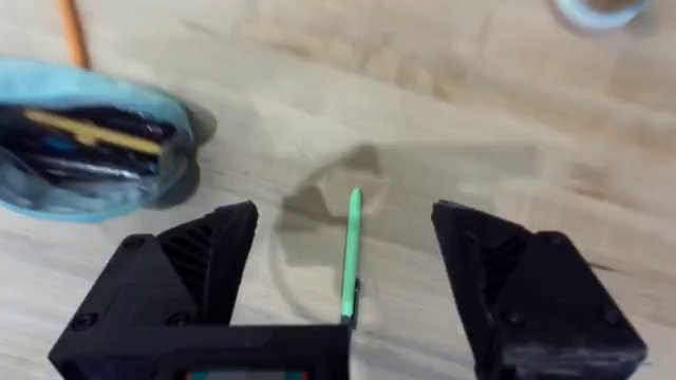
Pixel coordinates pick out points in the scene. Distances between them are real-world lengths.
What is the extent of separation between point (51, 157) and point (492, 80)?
0.379 meters

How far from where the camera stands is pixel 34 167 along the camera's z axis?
0.312 m

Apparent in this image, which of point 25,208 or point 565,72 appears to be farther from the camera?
point 565,72

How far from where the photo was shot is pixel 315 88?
0.345 meters

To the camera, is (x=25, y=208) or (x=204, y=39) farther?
(x=204, y=39)

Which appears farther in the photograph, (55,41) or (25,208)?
(55,41)

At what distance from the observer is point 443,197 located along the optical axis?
1.132 feet

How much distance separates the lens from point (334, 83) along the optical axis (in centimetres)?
34.5

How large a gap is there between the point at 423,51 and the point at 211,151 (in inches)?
8.23

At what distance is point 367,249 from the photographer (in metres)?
0.347

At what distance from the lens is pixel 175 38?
0.347m

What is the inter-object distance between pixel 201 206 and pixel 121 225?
7.5cm

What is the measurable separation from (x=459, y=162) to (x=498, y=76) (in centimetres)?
8.3

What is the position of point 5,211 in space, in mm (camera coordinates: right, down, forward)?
(-306, 25, 350)

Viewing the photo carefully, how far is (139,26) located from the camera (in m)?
0.347

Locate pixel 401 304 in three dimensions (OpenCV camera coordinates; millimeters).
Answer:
(53, 108, 348)

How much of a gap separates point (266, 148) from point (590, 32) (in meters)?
0.305

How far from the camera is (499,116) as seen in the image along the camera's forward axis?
34.3 centimetres

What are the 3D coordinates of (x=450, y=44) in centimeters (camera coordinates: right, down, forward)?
(9.6, -12.4, 34.3)

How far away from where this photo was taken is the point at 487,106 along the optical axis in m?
0.343

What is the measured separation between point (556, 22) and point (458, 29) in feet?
0.282
